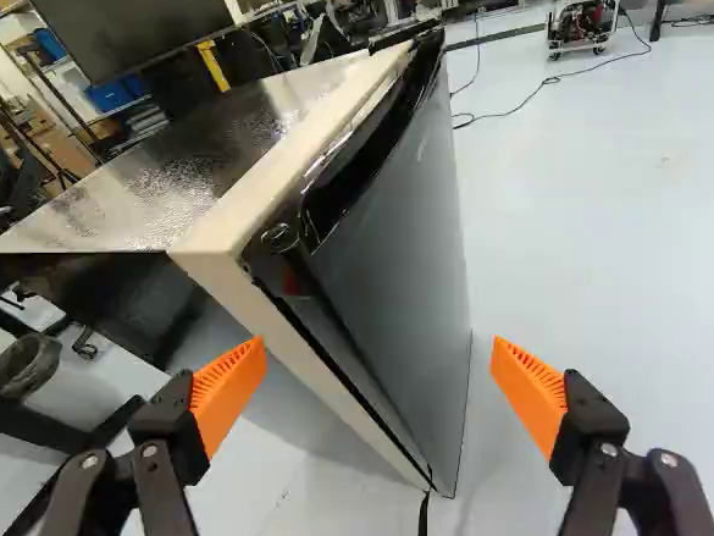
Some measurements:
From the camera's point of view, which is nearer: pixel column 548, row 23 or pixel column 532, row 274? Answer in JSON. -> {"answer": "pixel column 532, row 274"}
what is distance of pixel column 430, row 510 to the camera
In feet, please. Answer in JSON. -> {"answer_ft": 2.1}
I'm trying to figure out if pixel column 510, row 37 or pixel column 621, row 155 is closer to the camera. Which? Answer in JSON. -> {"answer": "pixel column 621, row 155"}
